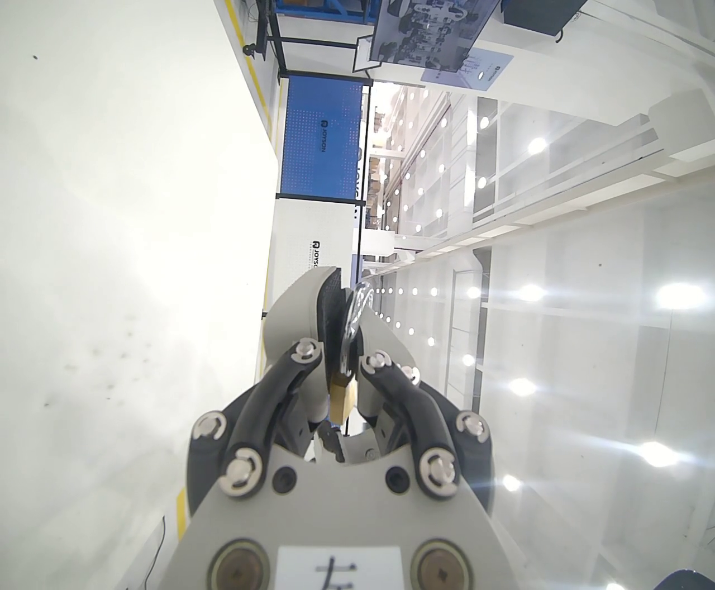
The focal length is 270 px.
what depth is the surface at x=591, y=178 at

Maybe 4.98 metres.

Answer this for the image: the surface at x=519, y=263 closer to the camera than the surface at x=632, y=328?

no

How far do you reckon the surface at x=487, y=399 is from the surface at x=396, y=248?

5.60 metres

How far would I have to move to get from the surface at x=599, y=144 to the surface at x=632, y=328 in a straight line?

About 3.58 metres apart.

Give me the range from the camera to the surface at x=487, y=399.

The depth is 7.50 metres.

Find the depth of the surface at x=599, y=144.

Roughly 4.70 metres.

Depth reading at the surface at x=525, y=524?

It's roughly 6.04 metres from the lens.

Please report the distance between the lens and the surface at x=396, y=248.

Depth: 9.64 metres.

